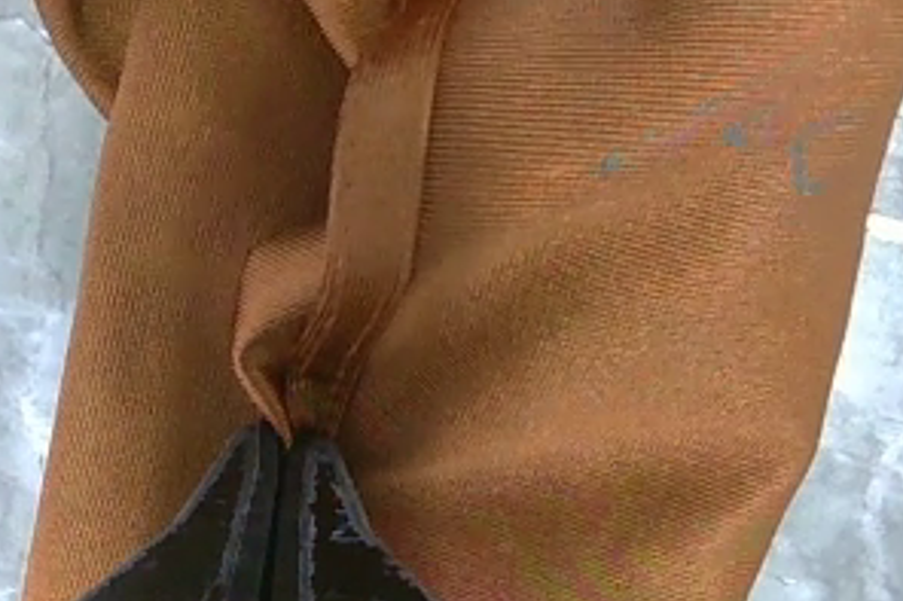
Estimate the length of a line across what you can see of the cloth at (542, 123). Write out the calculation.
Physical span ≈ 9.5 cm
Edges: (86, 91), (886, 148)
Apparent span = sqrt((886 - 86)^2 + (148 - 91)^2) = 802 px
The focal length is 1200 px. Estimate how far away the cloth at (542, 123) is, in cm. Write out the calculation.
Distance = focal length * physical span / apparent span = 1200 * 9.5 / 802 = 14.2 cm
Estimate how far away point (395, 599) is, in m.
0.09
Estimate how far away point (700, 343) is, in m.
0.14
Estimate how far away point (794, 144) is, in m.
0.14
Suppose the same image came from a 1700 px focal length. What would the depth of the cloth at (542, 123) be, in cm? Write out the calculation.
Distance = focal length * physical span / apparent span = 1700 * 9.5 / 802 = 20.1 cm
